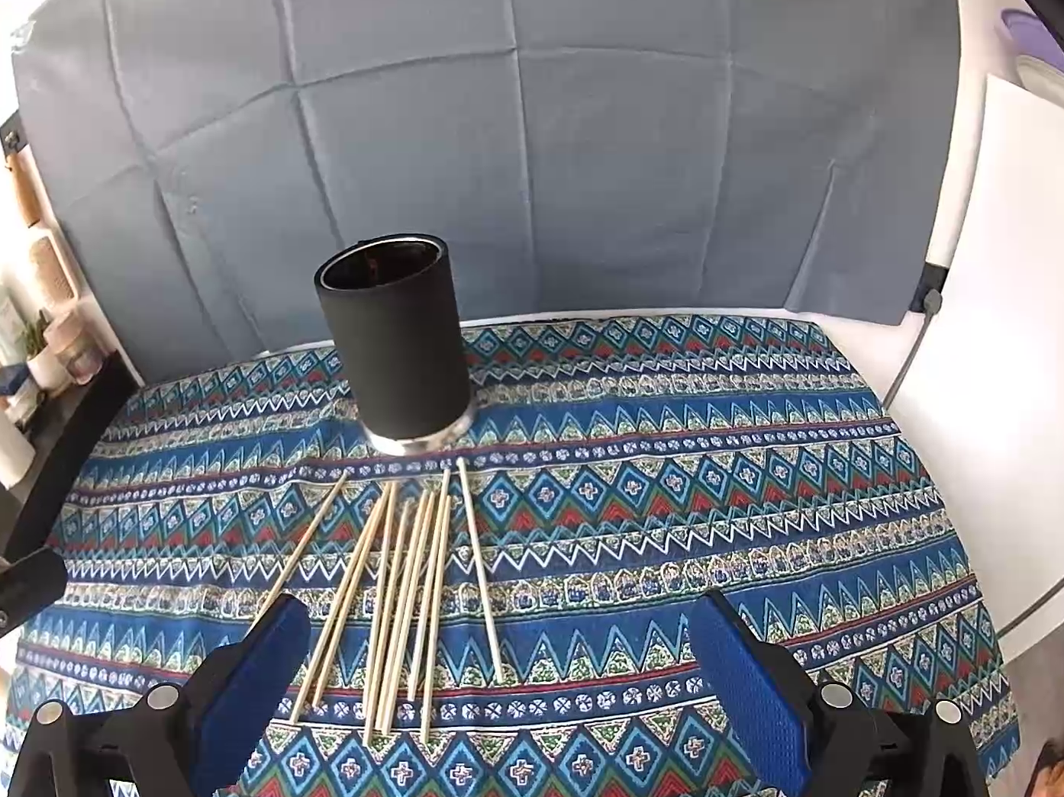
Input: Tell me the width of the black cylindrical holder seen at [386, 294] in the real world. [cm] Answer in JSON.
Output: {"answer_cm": 9.8}
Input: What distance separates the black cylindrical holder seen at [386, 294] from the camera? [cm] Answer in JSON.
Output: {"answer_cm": 31.1}
